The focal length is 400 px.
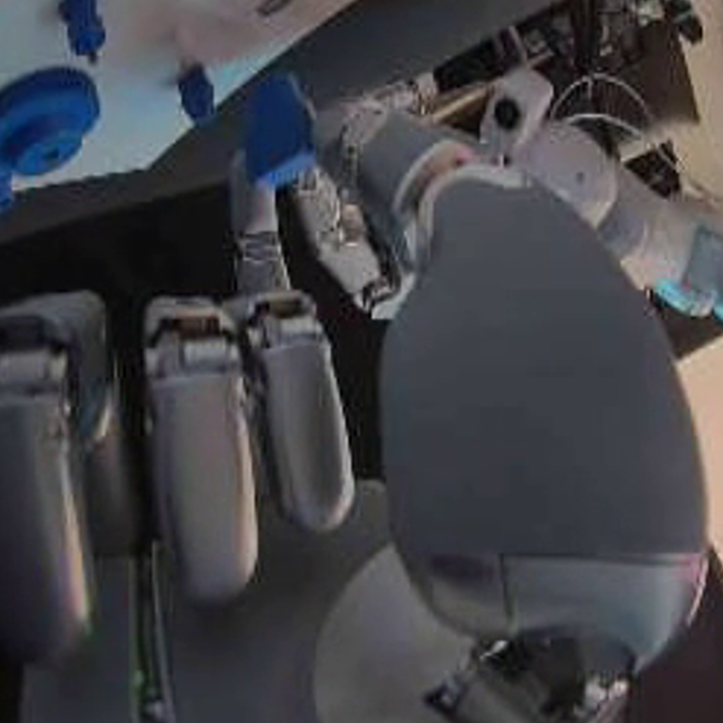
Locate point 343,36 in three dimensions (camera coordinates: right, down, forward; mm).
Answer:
(-14, -206, 267)

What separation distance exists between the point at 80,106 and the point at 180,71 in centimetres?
7.1

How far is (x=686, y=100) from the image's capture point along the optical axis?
909 mm

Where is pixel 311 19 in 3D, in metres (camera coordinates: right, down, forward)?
(-0.031, -0.170, 0.204)

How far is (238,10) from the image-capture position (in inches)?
5.75

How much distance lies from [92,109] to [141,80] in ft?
0.134

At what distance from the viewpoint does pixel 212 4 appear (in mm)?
131

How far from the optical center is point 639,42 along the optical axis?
96.5 centimetres

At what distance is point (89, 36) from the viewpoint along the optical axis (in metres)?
0.096

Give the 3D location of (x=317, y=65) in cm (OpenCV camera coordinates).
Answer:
(-3.9, -20.6, 30.1)

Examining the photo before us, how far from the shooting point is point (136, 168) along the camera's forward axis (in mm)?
285

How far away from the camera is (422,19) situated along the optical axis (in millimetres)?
309

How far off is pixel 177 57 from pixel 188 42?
1.2 centimetres

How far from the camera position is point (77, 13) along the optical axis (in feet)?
0.300

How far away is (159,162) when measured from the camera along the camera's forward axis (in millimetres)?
322
